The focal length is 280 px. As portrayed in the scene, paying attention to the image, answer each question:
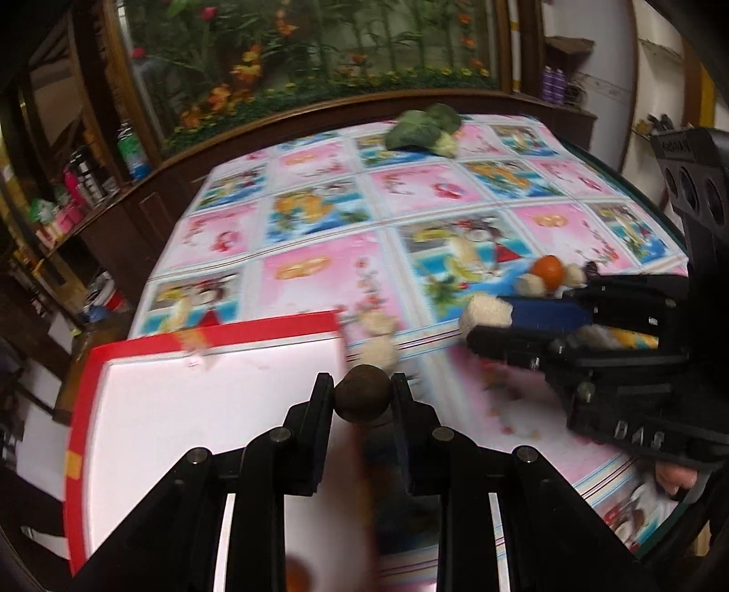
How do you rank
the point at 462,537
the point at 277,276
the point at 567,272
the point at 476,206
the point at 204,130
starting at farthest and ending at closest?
the point at 204,130, the point at 476,206, the point at 277,276, the point at 567,272, the point at 462,537

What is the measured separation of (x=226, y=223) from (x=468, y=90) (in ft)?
4.27

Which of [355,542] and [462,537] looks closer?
[462,537]

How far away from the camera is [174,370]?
0.20m

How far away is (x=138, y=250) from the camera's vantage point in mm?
1073

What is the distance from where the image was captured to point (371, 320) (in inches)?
7.87

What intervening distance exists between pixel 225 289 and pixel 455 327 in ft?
0.72

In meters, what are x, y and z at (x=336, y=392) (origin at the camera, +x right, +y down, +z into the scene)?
(-0.011, 0.035, 0.115)

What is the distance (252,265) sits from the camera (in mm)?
279

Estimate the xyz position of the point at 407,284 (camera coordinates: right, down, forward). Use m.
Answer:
(0.038, -0.020, 0.233)

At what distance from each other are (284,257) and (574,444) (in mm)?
300

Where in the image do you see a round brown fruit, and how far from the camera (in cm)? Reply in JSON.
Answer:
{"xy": [363, 395], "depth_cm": 11.1}

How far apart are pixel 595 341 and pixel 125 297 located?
75.61 inches

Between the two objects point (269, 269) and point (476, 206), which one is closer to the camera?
point (269, 269)

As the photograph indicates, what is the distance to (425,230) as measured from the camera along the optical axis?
10.80 inches

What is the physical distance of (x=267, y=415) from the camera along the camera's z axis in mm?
171

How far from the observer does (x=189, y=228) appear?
34.8 centimetres

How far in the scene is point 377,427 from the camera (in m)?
0.16
